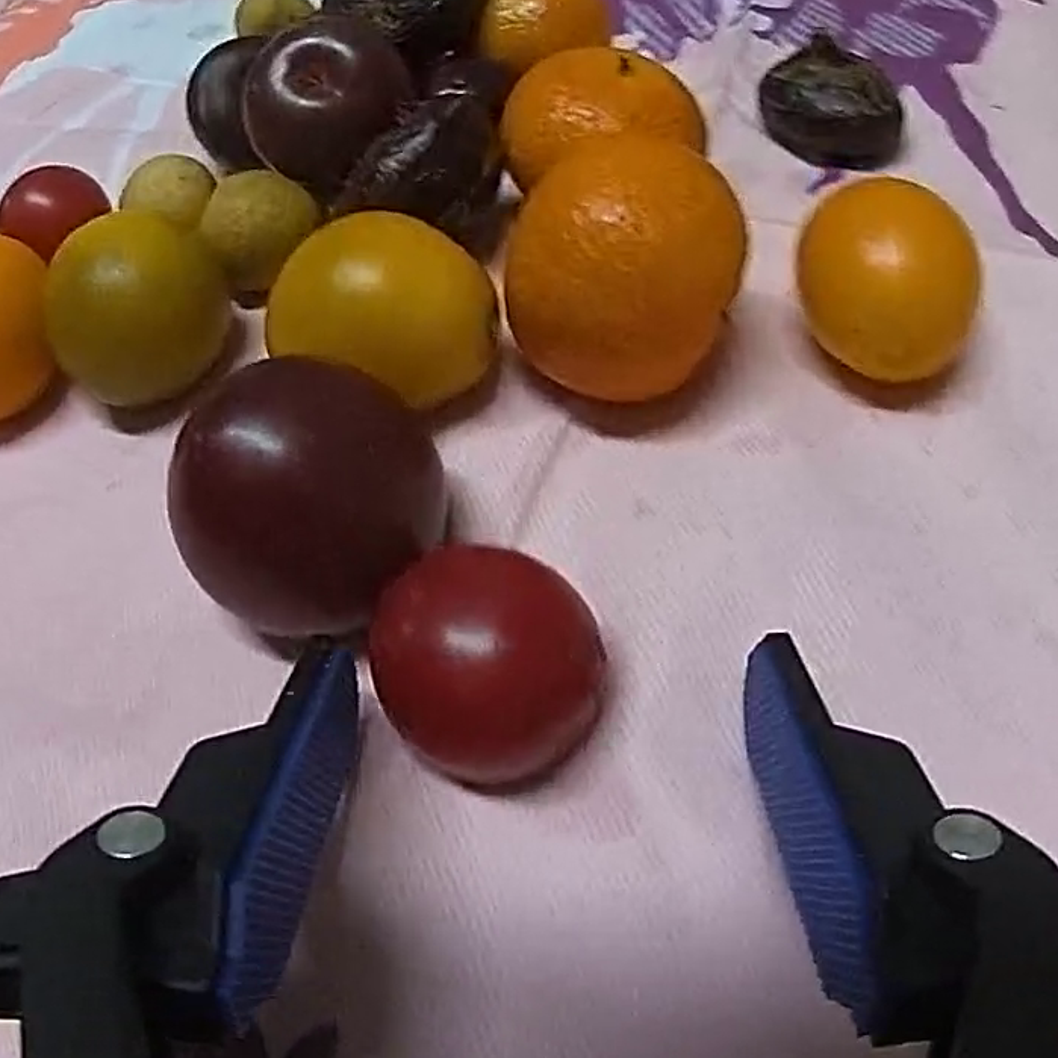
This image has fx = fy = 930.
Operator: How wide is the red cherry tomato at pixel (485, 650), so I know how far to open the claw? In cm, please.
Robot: Maybe 2.9 centimetres.
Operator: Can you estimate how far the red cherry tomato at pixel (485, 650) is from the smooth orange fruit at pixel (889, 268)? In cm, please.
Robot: They're about 9.1 centimetres apart.
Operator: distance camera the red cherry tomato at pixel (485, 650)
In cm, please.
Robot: 11.1 centimetres from the camera.
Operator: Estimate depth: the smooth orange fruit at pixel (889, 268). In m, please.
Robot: 0.147 metres.
